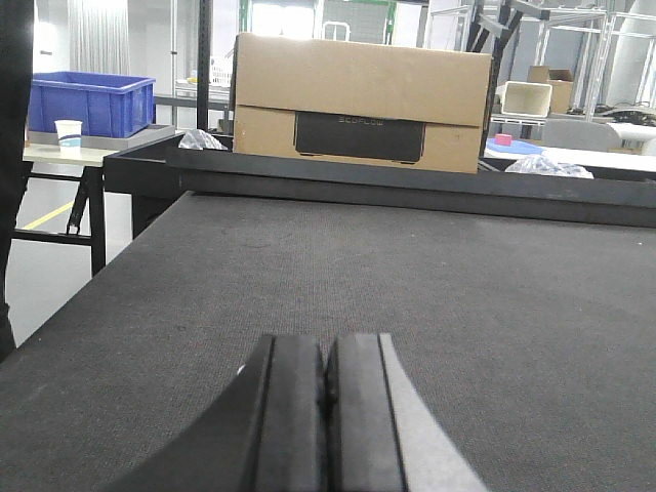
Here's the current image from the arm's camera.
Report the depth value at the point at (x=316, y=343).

Around 10.1 cm.

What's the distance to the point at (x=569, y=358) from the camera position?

The depth is 46.6 cm.

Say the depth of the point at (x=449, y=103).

Roughly 90.4 cm.

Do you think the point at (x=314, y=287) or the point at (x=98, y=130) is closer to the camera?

The point at (x=314, y=287).

